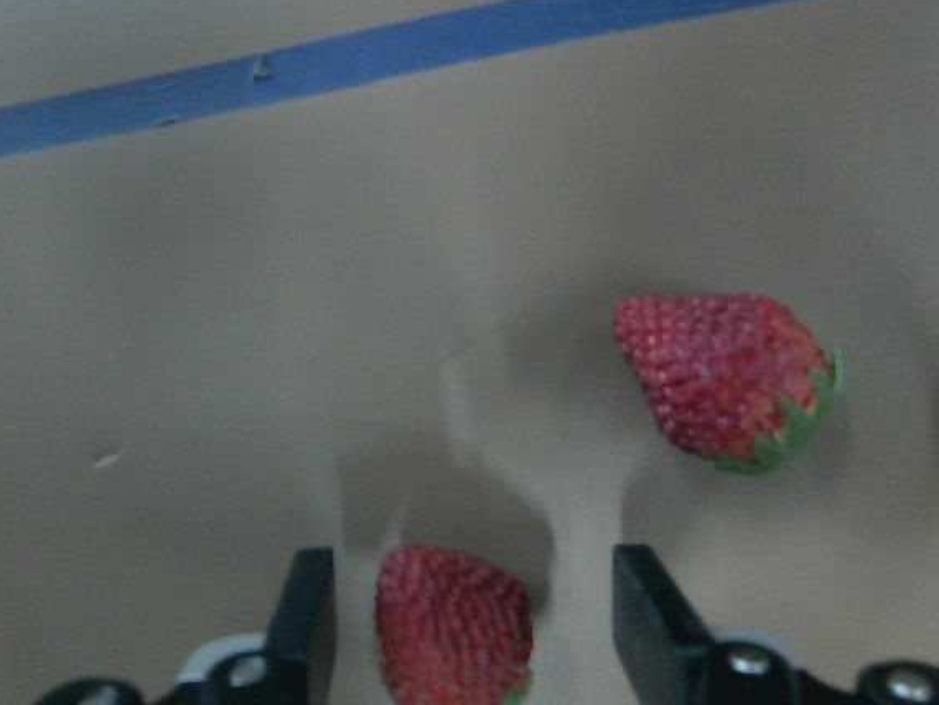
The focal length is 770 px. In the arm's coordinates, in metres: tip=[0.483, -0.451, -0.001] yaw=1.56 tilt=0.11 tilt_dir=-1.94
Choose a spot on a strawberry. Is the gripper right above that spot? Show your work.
Strawberry: at (738, 382)
Going straight down, the gripper lands at: (472, 587)
Error right in the image ≈ 0.044 m
Error up in the image ≈ 0.048 m
Image right, in the arm's axes = (cos(yaw), sin(yaw)) = (cos(1.56), sin(1.56)) = (0.011, 1.000)
Image up, in the arm's axes = (-sin(yaw), cos(yaw)) = (-1.000, 0.011)
Move = error right × image right + error up × image up = 0.044 × (0.011, 1.000) + 0.048 × (-1.000, 0.011) = (-0.048, 0.045) m
Goal = tip + move = (0.483, -0.451) + (-0.048, 0.045) = (0.435, -0.406) m
Distance to move = √((-0.048)² + 0.045²) = 0.066 m
Lined up (within 0.02 m)? 0.066 ≥ 0.02, so no
